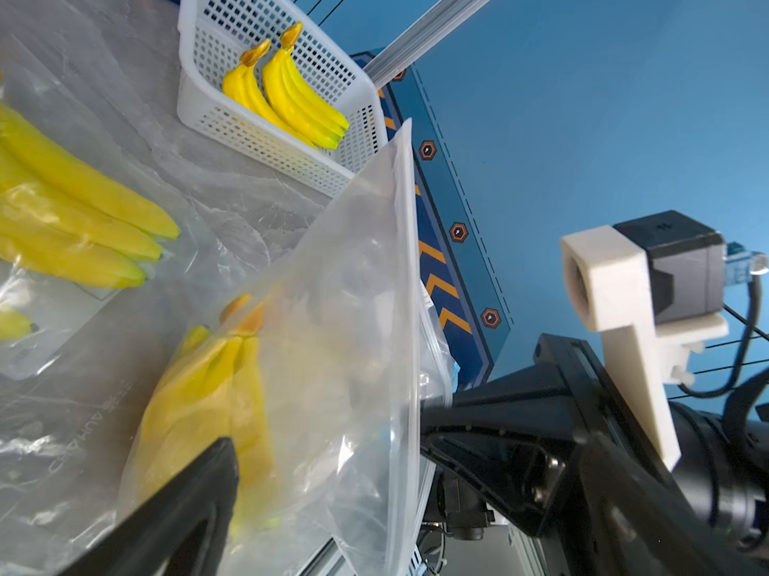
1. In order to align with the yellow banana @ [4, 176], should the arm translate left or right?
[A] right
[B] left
B
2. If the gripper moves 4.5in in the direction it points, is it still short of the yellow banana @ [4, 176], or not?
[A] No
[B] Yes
B
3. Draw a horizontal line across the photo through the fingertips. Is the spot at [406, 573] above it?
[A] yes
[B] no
B
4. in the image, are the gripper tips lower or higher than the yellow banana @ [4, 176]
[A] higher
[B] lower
B
